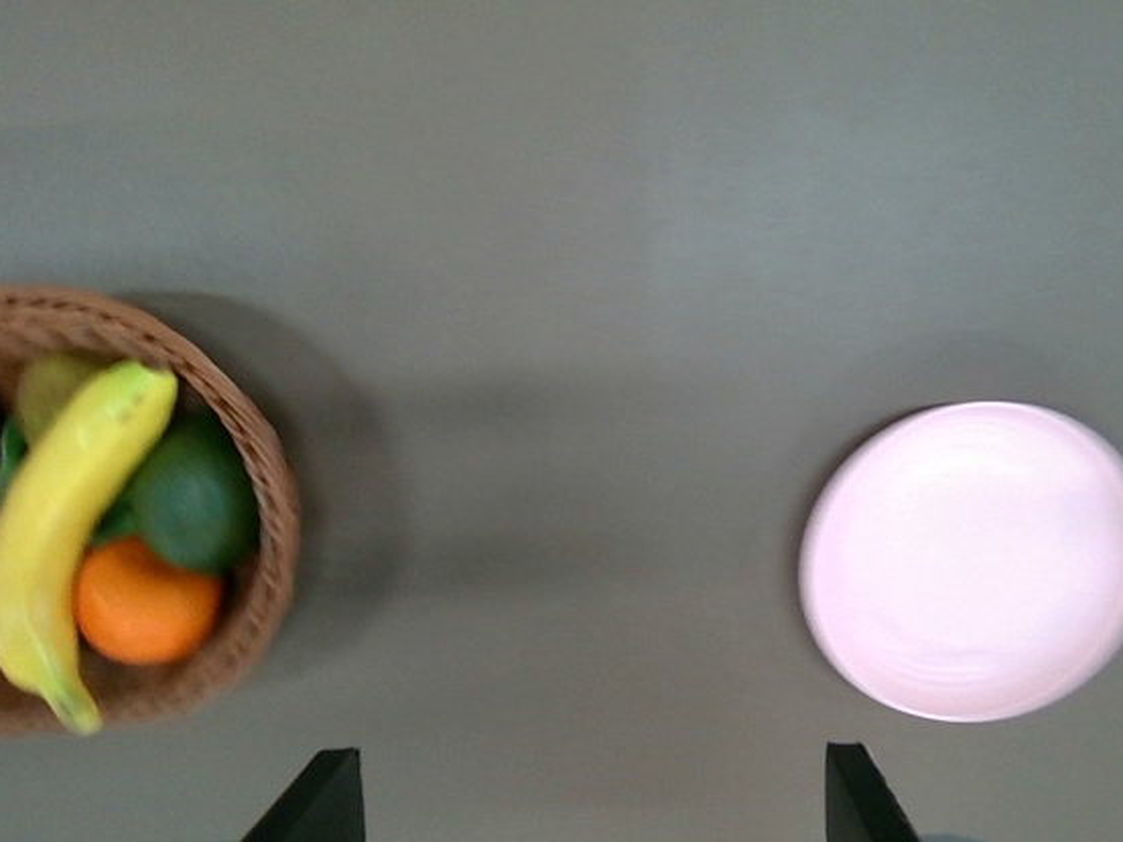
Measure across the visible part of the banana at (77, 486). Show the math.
True size ≈ 17.0 cm
Opposite edges: (32, 691), (104, 369)
Size in pixels = √((104 - 32)² + (691 - 369)²) = 330 px
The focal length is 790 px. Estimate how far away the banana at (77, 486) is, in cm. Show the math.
Distance = focal length · true size / size in pixels = 790 · 17.0 / 330 = 40.7 cm
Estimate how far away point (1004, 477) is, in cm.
45.8
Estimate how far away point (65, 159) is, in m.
0.439
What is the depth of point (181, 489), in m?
0.403
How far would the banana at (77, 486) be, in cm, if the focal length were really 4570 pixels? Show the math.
Distance = focal length · true size / size in pixels = 4570 · 17.0 / 330 = 235.4 cm
